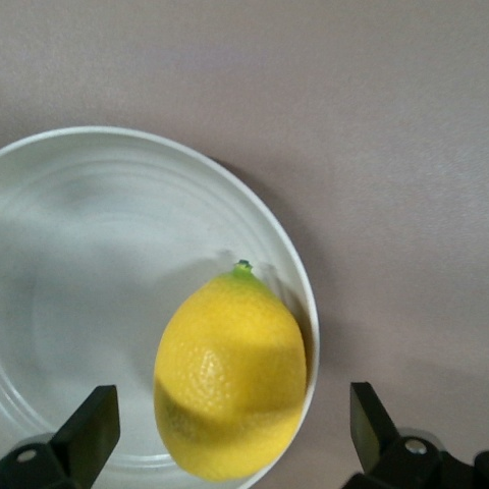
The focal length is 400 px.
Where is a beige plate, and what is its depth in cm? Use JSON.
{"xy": [45, 204], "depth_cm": 19.2}
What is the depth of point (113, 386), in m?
0.147
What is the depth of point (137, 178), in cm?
18.6
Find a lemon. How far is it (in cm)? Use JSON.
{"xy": [231, 385], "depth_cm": 14.5}
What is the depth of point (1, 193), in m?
0.183
